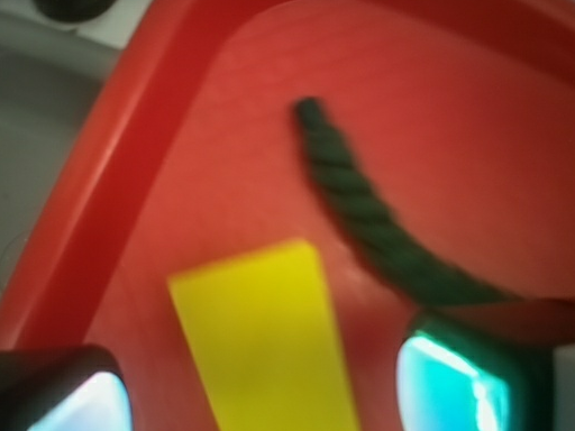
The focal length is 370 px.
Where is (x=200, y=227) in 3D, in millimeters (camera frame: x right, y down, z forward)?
(-23, 3, 96)

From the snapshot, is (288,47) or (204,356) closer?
(204,356)

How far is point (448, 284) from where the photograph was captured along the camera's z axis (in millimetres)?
87

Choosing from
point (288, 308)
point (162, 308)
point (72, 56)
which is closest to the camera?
point (288, 308)

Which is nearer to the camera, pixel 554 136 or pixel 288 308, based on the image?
pixel 288 308

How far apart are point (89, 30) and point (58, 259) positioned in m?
0.080

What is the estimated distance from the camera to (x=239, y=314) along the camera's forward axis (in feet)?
0.228

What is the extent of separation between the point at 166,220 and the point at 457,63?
0.309ft

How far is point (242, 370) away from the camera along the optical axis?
0.072 metres

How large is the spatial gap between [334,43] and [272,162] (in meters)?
0.040

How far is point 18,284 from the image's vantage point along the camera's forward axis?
0.256 feet

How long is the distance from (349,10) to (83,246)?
3.91 inches

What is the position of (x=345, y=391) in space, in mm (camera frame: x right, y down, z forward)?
(12, 36, 74)

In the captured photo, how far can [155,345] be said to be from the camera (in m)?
0.090

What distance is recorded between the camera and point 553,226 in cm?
10.1

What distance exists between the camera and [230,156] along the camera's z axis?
0.101 m

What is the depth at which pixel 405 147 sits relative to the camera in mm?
103

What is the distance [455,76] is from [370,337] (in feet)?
0.254

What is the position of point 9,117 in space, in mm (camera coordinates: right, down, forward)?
(-126, -45, 157)

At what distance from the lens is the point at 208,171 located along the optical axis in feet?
0.327

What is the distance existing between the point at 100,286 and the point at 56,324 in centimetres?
1.3

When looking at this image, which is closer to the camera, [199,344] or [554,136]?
[199,344]

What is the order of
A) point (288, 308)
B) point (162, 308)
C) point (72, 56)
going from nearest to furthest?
point (288, 308) → point (162, 308) → point (72, 56)
